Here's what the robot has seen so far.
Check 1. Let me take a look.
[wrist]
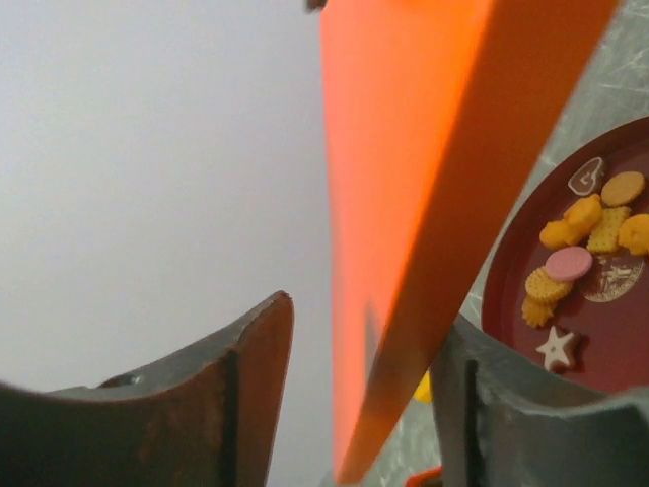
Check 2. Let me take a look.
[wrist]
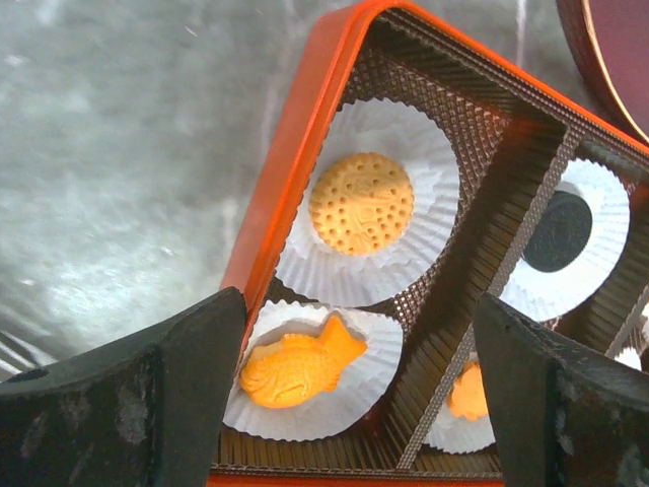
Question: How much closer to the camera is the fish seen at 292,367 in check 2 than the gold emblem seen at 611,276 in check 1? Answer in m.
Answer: 0.188

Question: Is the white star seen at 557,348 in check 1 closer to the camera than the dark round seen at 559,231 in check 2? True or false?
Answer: false

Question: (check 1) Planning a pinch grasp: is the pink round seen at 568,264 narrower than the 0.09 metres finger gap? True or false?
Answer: true

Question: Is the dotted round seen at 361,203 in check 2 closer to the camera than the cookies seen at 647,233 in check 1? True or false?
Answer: true

